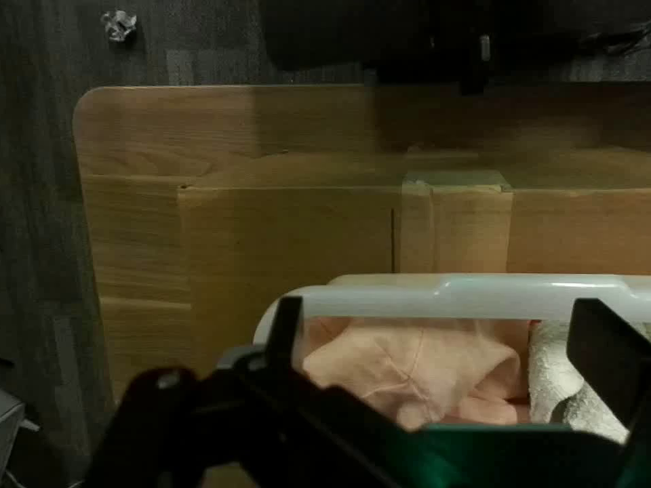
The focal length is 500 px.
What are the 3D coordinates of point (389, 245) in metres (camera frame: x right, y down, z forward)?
(0.042, 0.001, 0.327)

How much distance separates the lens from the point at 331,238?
33.4cm

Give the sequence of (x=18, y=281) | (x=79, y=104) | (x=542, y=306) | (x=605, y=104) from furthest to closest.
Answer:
1. (x=18, y=281)
2. (x=79, y=104)
3. (x=605, y=104)
4. (x=542, y=306)

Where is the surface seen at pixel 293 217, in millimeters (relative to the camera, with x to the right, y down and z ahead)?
(-21, -18, 335)

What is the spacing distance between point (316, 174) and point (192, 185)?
0.09 meters

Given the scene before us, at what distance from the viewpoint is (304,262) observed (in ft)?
1.13

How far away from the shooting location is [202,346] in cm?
38.2

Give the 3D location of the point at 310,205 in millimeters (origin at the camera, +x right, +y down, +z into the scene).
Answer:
(-9, -26, 330)

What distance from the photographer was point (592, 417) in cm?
24.6

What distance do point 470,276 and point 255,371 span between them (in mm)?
142

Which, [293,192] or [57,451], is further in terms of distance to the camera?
[57,451]

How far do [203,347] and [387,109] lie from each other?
0.33 meters

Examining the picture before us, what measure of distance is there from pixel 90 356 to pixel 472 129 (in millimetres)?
1598

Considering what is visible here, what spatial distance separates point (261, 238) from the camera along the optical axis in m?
0.34

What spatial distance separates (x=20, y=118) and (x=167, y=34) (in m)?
0.54

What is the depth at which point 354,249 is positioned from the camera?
332 mm

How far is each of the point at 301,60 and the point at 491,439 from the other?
415 mm

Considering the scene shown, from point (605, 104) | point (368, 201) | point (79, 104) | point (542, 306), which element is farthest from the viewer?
point (79, 104)

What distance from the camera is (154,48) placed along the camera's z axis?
1.38 m

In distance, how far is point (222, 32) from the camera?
1.33 m

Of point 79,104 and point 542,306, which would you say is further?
point 79,104

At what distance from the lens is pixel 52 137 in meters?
1.52
